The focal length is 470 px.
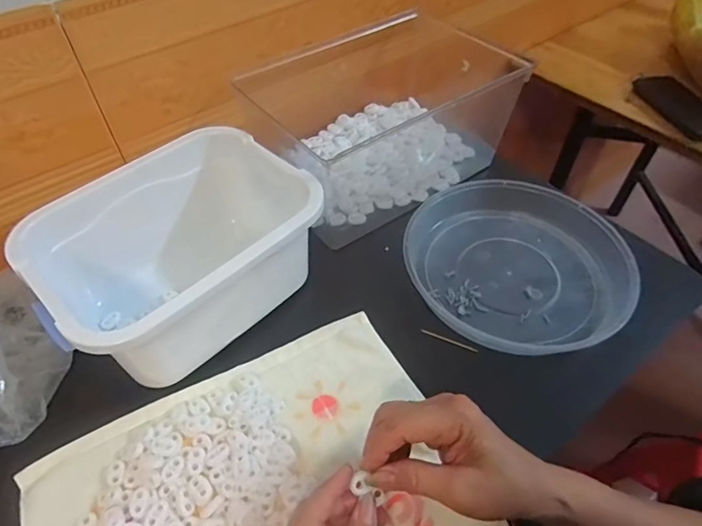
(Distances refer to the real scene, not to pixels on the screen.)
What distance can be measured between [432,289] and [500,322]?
0.078 meters

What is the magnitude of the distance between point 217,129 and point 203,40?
10.3cm

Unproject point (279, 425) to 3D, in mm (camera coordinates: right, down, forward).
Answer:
(-63, 144, 410)

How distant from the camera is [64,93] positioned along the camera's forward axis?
1.510 ft

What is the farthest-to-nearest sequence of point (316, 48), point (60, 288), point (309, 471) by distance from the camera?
point (316, 48) → point (60, 288) → point (309, 471)

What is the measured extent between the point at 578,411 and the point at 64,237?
2.545ft

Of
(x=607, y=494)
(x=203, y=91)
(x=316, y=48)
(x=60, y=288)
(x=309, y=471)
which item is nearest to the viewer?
(x=607, y=494)

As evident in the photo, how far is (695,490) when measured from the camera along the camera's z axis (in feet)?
2.119

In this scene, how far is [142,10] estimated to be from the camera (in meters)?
0.463

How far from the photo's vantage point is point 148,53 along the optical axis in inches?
19.26

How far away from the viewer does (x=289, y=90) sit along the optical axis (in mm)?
646

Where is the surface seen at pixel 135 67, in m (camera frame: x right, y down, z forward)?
(-0.226, -0.204, 0.490)

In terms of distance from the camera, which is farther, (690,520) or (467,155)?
(467,155)

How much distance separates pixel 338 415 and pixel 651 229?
1715 millimetres

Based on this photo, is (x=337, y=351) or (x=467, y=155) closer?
(x=337, y=351)

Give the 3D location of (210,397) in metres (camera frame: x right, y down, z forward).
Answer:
(-0.129, 0.124, 0.427)

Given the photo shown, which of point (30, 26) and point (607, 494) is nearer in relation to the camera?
point (607, 494)

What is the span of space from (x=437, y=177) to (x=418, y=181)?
3.0cm

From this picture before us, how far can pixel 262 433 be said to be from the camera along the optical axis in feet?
1.301

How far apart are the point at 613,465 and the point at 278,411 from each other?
0.746 m

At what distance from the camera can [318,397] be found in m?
0.429

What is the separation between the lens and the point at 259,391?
431 millimetres

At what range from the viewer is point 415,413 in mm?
317
